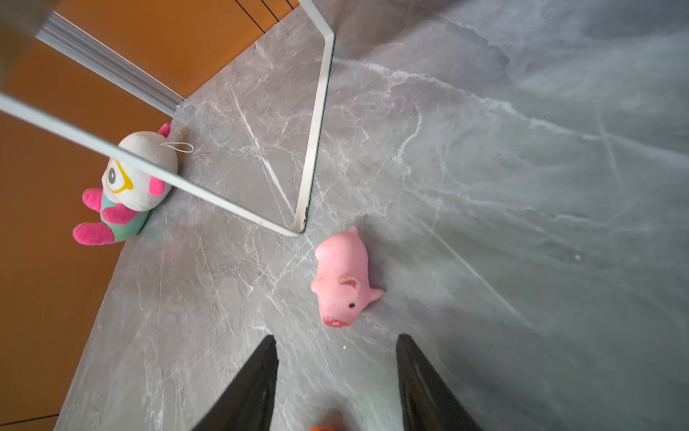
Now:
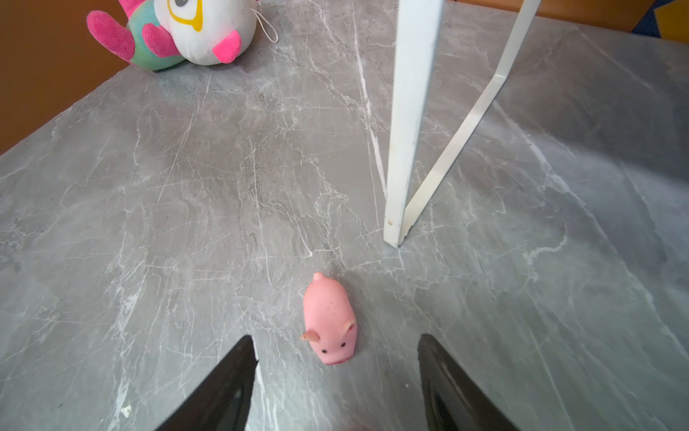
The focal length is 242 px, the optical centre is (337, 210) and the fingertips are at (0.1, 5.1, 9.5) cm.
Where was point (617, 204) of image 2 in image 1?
[449, 50]
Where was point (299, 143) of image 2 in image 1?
[224, 209]
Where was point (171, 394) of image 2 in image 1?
out of view
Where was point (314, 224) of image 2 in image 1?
[248, 262]
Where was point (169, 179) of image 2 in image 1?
[160, 304]
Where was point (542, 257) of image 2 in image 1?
[408, 149]
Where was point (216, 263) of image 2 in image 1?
[199, 345]
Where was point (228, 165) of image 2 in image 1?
[188, 264]
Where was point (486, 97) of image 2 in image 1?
[325, 61]
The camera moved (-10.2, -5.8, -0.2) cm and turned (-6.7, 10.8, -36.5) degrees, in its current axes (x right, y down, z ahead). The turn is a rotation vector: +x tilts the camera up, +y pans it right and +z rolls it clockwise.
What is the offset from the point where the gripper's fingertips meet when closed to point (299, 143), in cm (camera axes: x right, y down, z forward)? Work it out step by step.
Same point in image 1: (224, 209)
Lens distortion: small
Without the rotation = (224, 209) rotated by (6.7, -10.8, 36.5) degrees = (198, 89)
Parallax in x = 198 - 299 = -101 px
Pixels from centre = 198 - 337 = -139 px
Depth = (focal length * move right - pixels from centre * move ahead) / parallax = (242 * (-10.2) - (-139) * (-0.2)) / (-101) = (-2468.4 - 27.8) / (-101) = -2496.2 / (-101) = 24.7 cm
Right of the camera: about -3.9 cm
Down from the camera: about -6.4 cm
From the fingertips = (right, down, depth) - fingertips = (-3.9, -6.4, 24.7) - (0.1, 5.1, 9.5) = (-4.0, -11.5, 15.2) cm
Between the fingers? no
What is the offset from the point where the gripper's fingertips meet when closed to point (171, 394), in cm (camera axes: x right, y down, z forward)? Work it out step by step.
Same point in image 1: out of view, so can't triangulate
Estimated depth: about 16.0 cm
Right of the camera: about -11.0 cm
Down from the camera: about 11.4 cm
From the fingertips = (right, down, depth) - fingertips = (-11.0, 11.4, 16.0) - (0.1, 5.1, 9.5) = (-11.1, 6.3, 6.5) cm
Between the fingers? no
